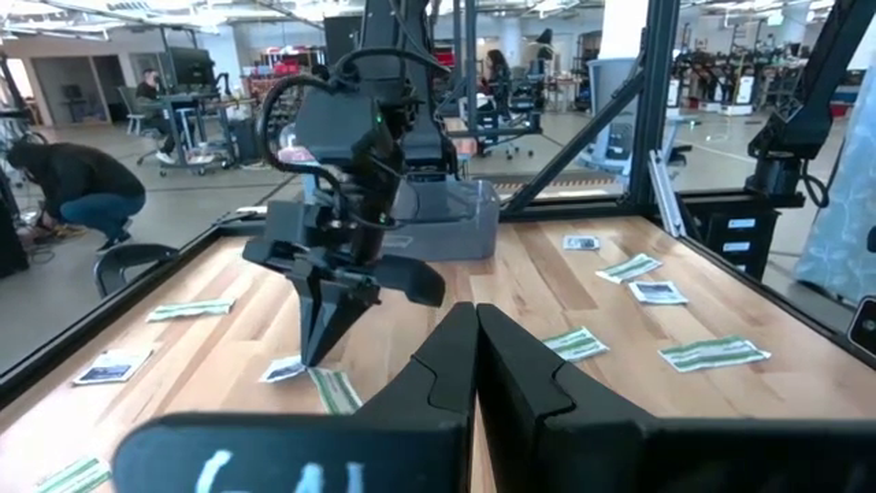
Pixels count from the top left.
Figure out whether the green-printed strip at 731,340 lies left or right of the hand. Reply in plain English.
Right, as far as I can tell.
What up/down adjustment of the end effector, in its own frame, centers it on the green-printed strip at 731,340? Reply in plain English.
Around 0.166 metres down, I think.
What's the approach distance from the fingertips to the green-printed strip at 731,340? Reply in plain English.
About 0.268 metres along the axis.
